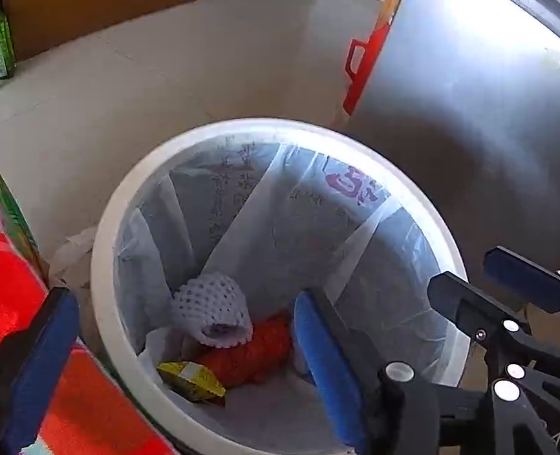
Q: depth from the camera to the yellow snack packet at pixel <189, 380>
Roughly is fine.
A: 281 millimetres
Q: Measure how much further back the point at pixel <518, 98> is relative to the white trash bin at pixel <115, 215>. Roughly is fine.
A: 248 millimetres
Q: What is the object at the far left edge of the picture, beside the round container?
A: It appears to be a bright red fabric with a green edge.
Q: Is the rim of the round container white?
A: Yes, it is white.
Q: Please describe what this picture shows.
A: The picture shows a view from above into a round, white-rimmed bin with a pale liner and some discarded items at the bottom, with dark gripper parts in the foreground.
